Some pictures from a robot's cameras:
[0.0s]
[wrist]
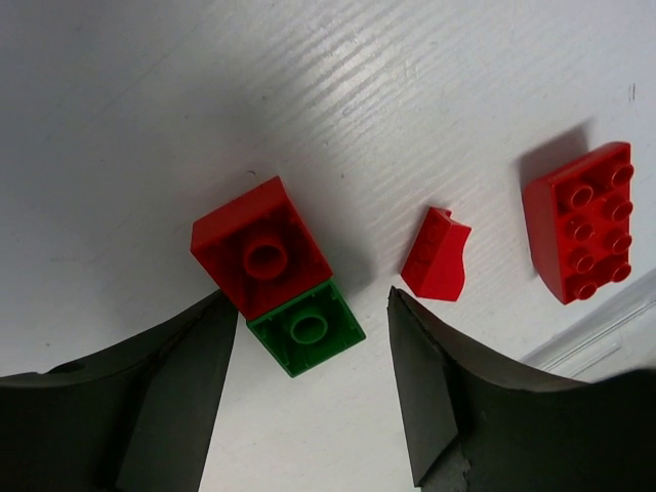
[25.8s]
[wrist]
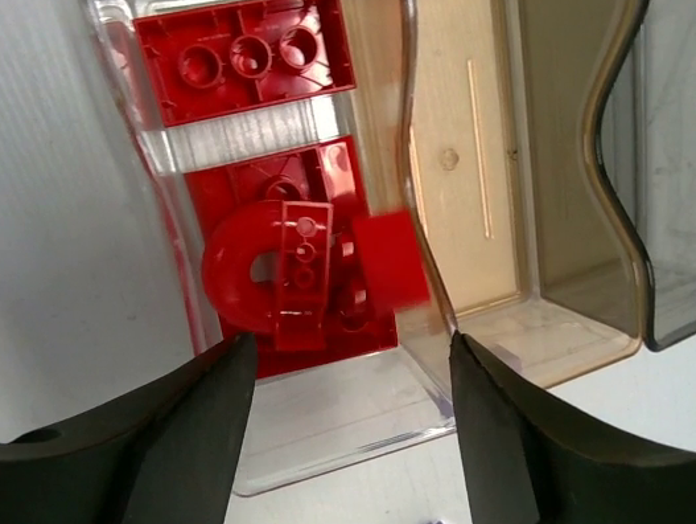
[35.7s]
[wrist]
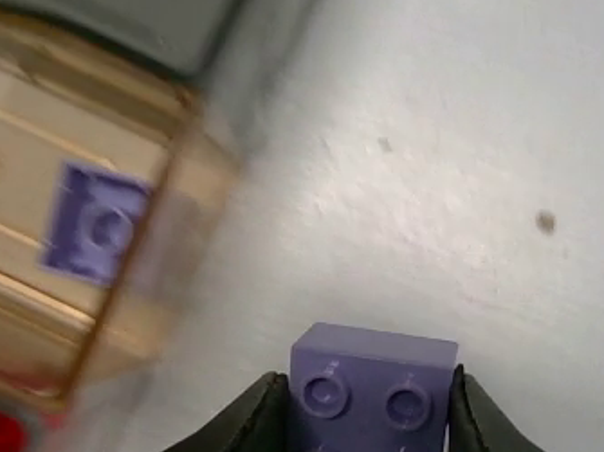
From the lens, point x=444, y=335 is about 21.7 centimetres away.
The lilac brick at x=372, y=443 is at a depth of 13.9 centimetres.
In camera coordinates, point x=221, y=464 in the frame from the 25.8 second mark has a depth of 11.8 centimetres.
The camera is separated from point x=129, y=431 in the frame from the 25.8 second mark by 7.9 centimetres.
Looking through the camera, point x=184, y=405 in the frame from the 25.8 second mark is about 9.6 centimetres away.
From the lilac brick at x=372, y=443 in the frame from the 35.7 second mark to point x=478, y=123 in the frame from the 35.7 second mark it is 12.0 centimetres.
